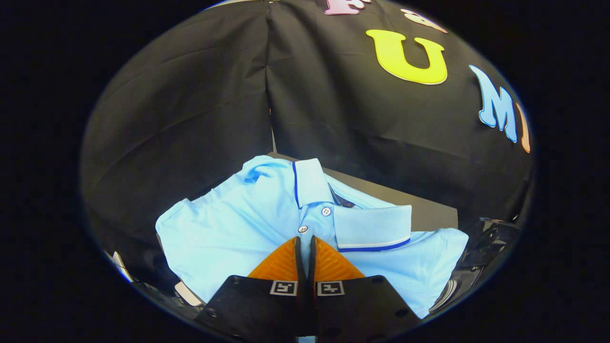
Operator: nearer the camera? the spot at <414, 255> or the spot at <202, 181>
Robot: the spot at <414, 255>
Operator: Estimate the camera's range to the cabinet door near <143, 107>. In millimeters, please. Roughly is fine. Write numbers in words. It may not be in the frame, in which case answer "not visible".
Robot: not visible
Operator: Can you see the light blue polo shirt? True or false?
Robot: true
